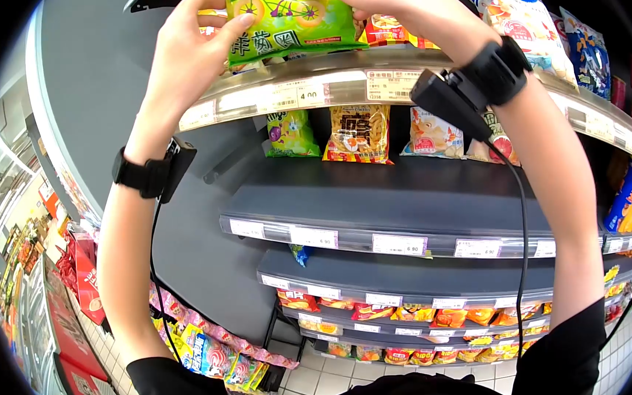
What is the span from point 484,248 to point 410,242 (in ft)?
0.480

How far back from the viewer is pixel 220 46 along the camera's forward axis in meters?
0.152

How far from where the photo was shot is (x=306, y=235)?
1.454 feet

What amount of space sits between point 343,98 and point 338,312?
2.583 feet

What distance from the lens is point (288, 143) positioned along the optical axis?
2.042 ft

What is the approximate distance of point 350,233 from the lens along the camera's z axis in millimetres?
412

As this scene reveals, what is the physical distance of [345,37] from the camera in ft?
0.604

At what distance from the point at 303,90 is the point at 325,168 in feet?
1.272

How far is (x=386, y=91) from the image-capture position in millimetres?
214

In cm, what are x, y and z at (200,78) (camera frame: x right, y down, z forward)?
(-9.6, -9.8, 15.1)

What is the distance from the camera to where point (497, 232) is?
329 millimetres

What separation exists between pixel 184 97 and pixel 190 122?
8.13 inches

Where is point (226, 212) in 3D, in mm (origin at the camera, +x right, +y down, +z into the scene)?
(-222, 37, 534)

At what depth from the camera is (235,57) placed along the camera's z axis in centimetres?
22.0

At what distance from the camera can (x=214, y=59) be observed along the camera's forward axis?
15.2 cm

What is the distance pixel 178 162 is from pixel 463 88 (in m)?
0.263

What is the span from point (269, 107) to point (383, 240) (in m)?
0.288

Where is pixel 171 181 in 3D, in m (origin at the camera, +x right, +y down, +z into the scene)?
(-0.156, -0.018, 0.209)
